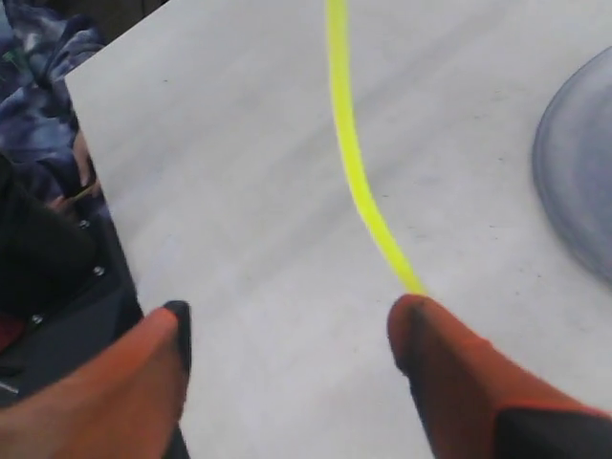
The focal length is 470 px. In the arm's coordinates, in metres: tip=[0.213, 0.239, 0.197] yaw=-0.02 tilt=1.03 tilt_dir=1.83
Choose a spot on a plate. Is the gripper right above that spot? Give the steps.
Plate: pixel (583, 183)
Spot straight below the gripper: (447, 453)
Error right in the image: about 0.121 m
Error up in the image: about 0.162 m
Image right, in the arm's axes = (cos(yaw), sin(yaw)) = (cos(-0.02), sin(-0.02)) = (1.000, -0.020)
Image up, in the arm's axes = (-sin(yaw), cos(yaw)) = (0.020, 1.000)
Move = error right * image right + error up * image up = 0.121 * (1.000, -0.020) + 0.162 * (0.020, 1.000) = (0.124, 0.160) m
Target = tip + move = (0.213, 0.239) + (0.124, 0.160) = (0.337, 0.399) m
Distance to move = sqrt(0.124^2 + 0.160^2) = 0.202 m
Lined up (within 0.02 m)? 0.202 >= 0.02, so no
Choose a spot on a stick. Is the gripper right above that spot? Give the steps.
Stick: pixel (349, 143)
Spot straight below the gripper: (447, 453)
Error right in the image: about -0.047 m
Error up in the image: about 0.268 m
Image right, in the arm's axes = (cos(yaw), sin(yaw)) = (cos(-0.02), sin(-0.02)) = (1.000, -0.020)
Image up, in the arm's axes = (-sin(yaw), cos(yaw)) = (0.020, 1.000)
Move = error right * image right + error up * image up = -0.047 * (1.000, -0.020) + 0.268 * (0.020, 1.000) = (-0.042, 0.269) m
Target = tip + move = (0.213, 0.239) + (-0.042, 0.269) = (0.171, 0.508) m
Distance to move = sqrt((-0.042)^2 + 0.269^2) = 0.272 m
Lined up (within 0.02 m)? 0.272 >= 0.02, so no
